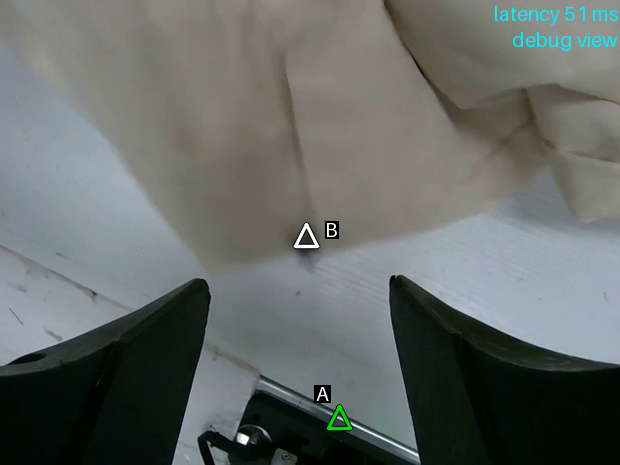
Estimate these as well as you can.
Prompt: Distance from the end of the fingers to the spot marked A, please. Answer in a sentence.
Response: The straight-line distance between the gripper tips and the spot marked A is 17.2 centimeters.

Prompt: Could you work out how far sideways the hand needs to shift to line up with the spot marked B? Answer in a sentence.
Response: Lining my fingers up with the spot marked B takes a sideways move of 0.2 centimeters right.

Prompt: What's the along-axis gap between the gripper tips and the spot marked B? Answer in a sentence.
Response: Only counting the approach direction, the spot marked B is forward of the fingertip plane by 7.7 centimeters.

